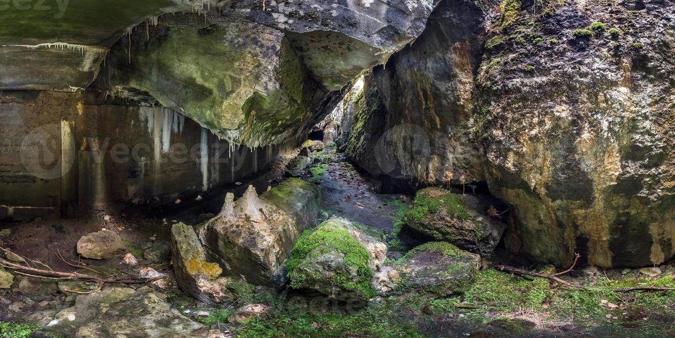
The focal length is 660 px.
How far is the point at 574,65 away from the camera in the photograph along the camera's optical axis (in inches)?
291

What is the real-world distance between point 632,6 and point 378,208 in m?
4.28

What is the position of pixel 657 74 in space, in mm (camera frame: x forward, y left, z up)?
(7237, -3597, 1063)

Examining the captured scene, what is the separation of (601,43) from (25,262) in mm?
7005

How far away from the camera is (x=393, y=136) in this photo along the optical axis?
977cm

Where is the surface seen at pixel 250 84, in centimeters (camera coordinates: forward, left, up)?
(748, 99, 97)

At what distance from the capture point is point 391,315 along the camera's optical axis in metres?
7.02

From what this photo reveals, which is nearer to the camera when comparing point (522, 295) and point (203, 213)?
point (522, 295)

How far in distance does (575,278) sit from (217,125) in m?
4.53

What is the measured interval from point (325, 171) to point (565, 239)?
459 cm

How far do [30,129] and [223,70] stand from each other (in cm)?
260

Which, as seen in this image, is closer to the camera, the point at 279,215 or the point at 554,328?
the point at 554,328

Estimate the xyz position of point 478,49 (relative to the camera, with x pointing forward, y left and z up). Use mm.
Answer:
(8576, -1874, 1588)

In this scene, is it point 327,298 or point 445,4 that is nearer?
point 327,298

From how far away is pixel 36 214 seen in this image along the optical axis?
8308 millimetres

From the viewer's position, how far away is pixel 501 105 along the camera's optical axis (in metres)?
7.82

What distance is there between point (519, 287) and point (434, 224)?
1.29 meters

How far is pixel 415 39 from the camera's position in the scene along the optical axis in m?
8.15

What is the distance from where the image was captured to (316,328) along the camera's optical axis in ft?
21.9

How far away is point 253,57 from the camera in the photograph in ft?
24.6

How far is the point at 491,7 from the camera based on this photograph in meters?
8.82
